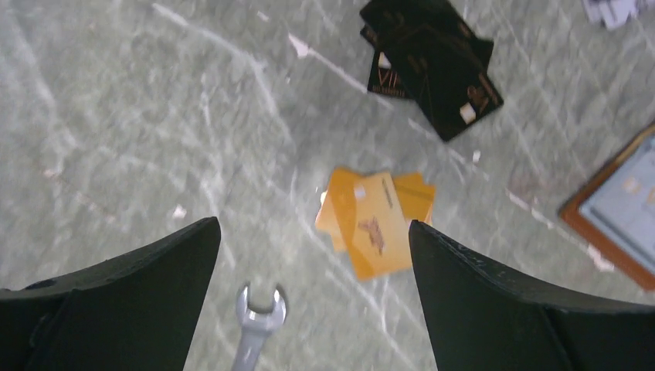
In the camera image, the black card seen at (449, 85) is present on which side of the silver-grey VIP card seen at (617, 209): left or right?
Answer:
Left
If the image is rotated 180 degrees, which side of the black card seen at (449, 85) does the silver-grey VIP card seen at (617, 209) end up on: right or left?
Answer:
Left
